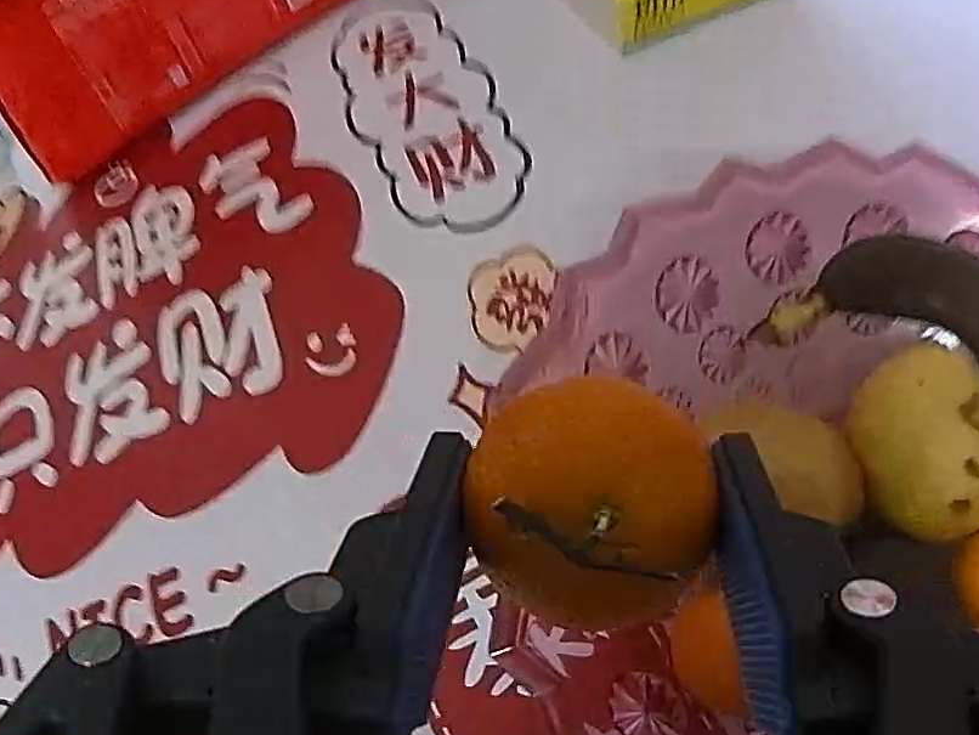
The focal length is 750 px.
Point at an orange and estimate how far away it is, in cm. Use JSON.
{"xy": [586, 487], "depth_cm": 9.8}
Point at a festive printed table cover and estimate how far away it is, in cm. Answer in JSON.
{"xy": [147, 395], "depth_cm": 33.4}
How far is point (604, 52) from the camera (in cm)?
43.6
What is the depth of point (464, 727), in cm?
24.3
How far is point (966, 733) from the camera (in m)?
0.054
